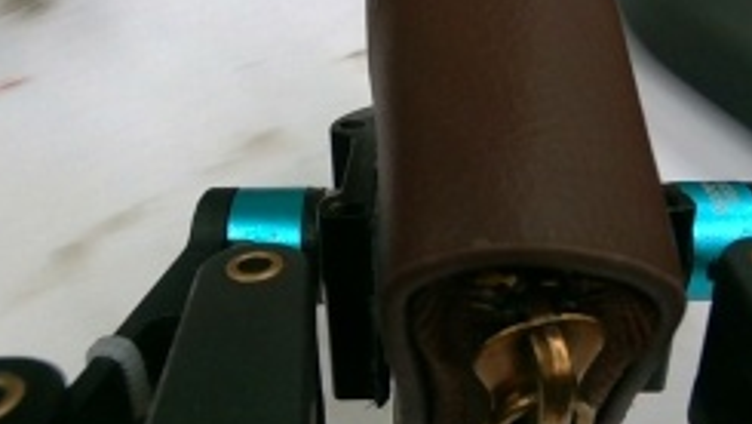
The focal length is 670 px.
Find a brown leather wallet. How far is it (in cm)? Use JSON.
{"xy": [520, 188], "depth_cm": 6.9}
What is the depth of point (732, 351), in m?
0.074
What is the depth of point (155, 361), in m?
0.078
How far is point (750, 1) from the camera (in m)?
0.247
